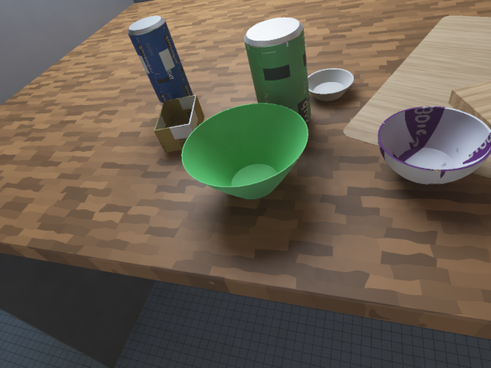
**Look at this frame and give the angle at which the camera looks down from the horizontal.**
44°

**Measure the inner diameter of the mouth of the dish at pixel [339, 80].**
6 centimetres

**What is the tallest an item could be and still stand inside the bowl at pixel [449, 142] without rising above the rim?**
4 centimetres

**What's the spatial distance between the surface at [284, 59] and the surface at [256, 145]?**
10 centimetres

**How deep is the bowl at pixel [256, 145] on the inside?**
6 centimetres

